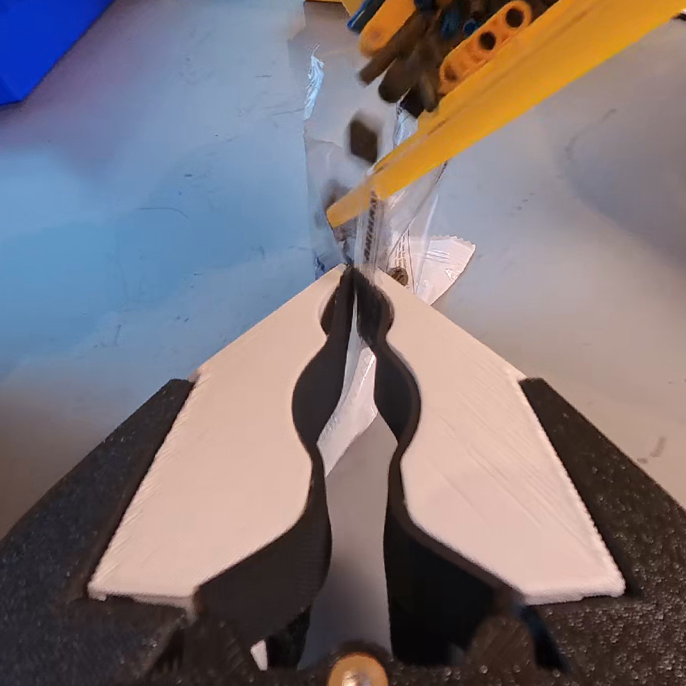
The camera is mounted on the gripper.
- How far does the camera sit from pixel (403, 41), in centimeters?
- 13.5 centimeters
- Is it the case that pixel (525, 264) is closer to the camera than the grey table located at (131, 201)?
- yes
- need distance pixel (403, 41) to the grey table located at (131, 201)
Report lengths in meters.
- 0.238 meters
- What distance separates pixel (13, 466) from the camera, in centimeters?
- 23.2 centimeters
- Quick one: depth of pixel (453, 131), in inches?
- 4.3 inches
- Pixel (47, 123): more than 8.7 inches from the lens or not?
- yes
